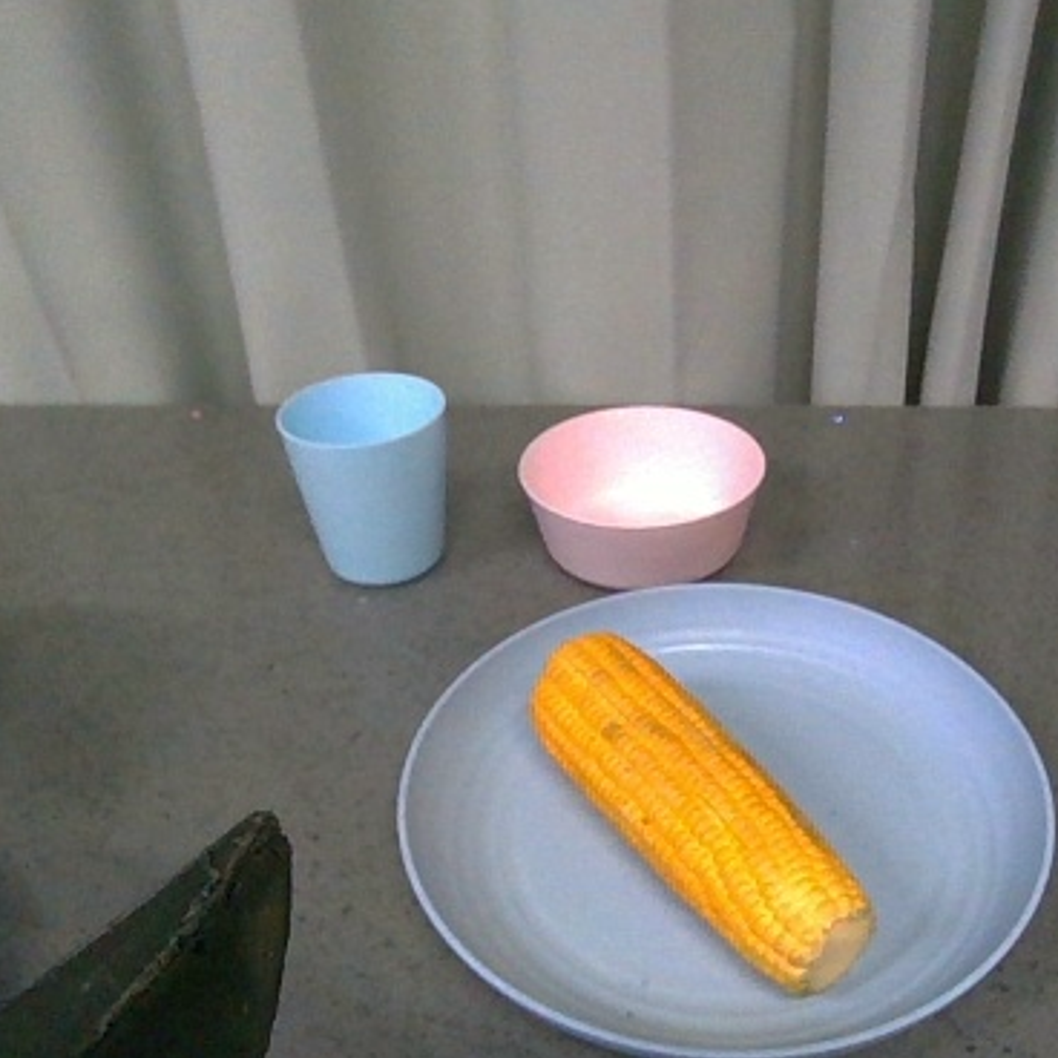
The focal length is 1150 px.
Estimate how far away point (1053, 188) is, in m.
0.63
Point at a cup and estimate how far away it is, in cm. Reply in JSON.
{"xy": [392, 498], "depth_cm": 51.8}
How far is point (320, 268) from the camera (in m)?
0.66
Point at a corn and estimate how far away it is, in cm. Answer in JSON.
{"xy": [648, 754], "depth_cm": 38.4}
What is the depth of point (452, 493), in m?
0.62
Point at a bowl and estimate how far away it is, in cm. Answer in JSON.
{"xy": [642, 490], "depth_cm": 60.1}
